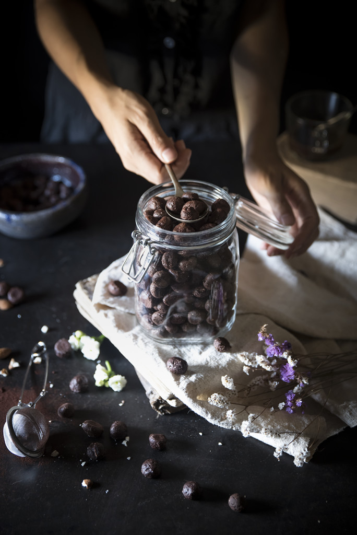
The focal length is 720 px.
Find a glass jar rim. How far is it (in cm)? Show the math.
Position in the image: (186, 236)
Opposite edges: (136, 216), (236, 218)
Apparent size = sqrt((236 - 136)^2 + (218 - 216)^2) = 100 px
Physical size: about 9.2 cm
Distance = focal length * physical size / apparent size = 720 * 9.2 / 100 = 66.2 cm
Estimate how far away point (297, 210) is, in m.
0.84
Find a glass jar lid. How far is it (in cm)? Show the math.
Position in the image: (261, 223)
Opposite edges: (230, 194), (289, 244)
Apparent size = sqrt((289 - 230)^2 + (244 - 194)^2) = 77 px
Physical size: about 8.3 cm
Distance = focal length * physical size / apparent size = 720 * 8.3 / 77 = 77.6 cm
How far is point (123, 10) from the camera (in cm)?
96.7
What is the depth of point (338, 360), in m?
0.74
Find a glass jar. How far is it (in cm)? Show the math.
Position in the image: (191, 267)
Opposite edges: (154, 337), (230, 195)
Apparent size = sqrt((230 - 154)^2 + (337 - 195)^2) = 161 px
Physical size: about 15.5 cm
Distance = focal length * physical size / apparent size = 720 * 15.5 / 161 = 69.3 cm
